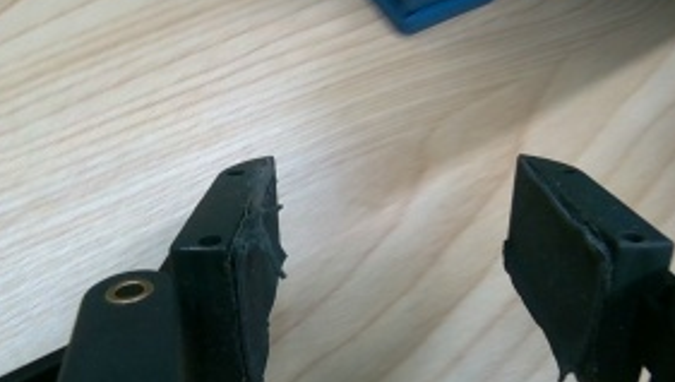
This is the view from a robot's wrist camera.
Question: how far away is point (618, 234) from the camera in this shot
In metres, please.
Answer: Roughly 0.072 m.

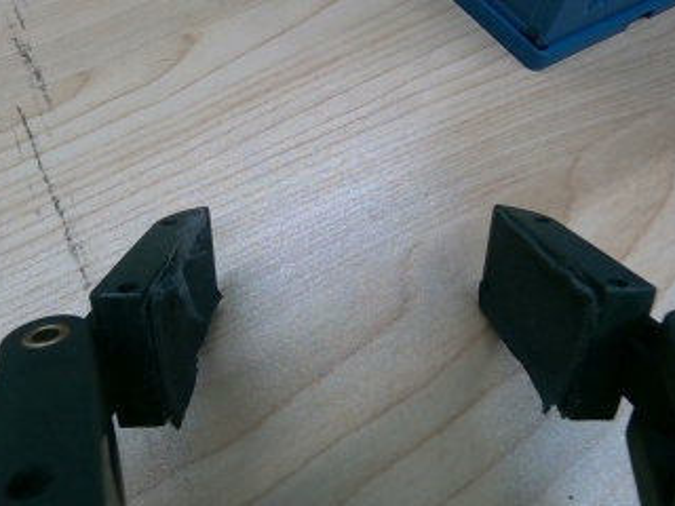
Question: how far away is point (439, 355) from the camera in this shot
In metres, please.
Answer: Roughly 0.102 m.

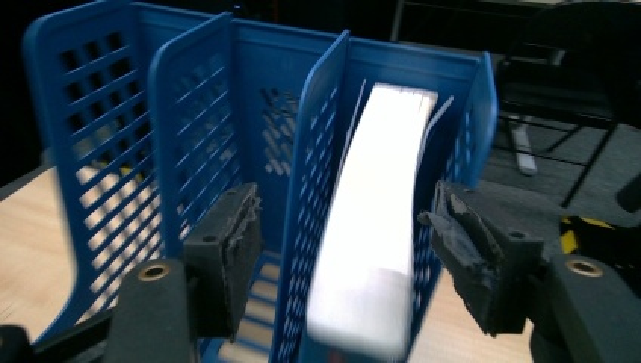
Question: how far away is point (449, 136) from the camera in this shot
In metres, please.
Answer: Roughly 0.224 m.

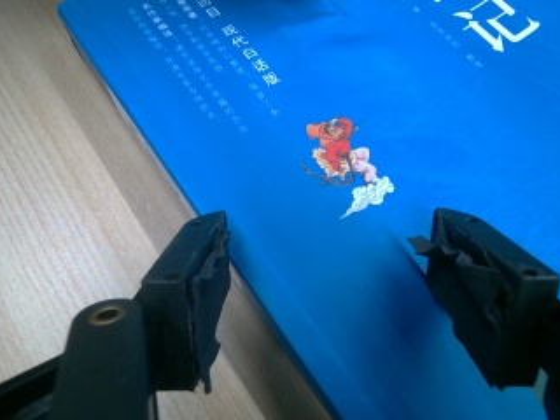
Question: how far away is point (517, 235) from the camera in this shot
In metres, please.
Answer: Roughly 0.099 m.

